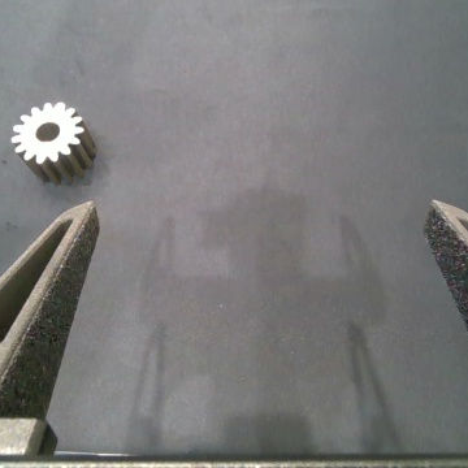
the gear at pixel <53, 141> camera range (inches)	9
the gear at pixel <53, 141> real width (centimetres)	4
